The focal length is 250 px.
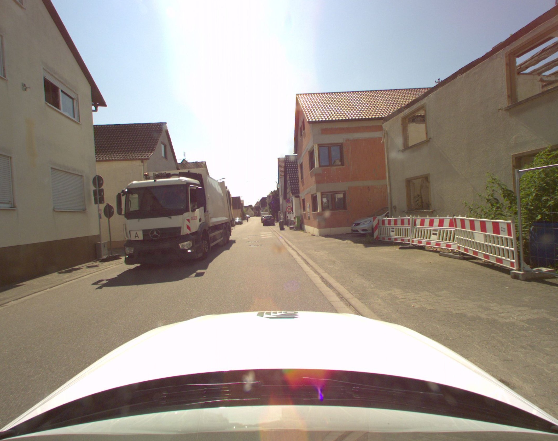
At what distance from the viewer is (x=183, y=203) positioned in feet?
31.2

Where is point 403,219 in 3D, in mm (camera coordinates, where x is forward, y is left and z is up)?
(9574, -4662, 36)

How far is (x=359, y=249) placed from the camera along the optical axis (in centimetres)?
976

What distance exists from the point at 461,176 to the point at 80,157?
47.3ft

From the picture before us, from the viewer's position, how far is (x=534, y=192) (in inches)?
218

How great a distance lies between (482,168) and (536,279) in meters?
3.84

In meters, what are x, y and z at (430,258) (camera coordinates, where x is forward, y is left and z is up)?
(7.18, -4.22, -1.05)

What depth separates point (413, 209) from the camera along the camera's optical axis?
35.3ft

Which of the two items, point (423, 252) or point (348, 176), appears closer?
point (423, 252)

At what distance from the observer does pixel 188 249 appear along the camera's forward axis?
940 cm

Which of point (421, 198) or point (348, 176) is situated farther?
point (348, 176)

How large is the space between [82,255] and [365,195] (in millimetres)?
14990

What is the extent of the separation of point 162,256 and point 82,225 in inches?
189

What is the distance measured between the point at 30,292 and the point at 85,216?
547cm

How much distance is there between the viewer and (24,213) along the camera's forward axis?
758 cm

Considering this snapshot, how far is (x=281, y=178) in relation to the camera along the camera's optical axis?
35.3 meters

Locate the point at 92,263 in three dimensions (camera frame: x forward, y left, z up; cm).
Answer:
(1041, 777, -175)

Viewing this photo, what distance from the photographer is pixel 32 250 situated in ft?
25.6

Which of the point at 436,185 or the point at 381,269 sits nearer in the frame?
the point at 381,269

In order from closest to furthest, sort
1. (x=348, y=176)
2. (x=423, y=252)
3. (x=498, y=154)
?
(x=498, y=154) < (x=423, y=252) < (x=348, y=176)

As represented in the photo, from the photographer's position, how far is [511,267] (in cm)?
490

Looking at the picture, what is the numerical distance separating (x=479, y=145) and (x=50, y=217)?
546 inches

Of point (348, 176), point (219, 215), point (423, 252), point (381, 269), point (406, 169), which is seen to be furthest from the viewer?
point (348, 176)
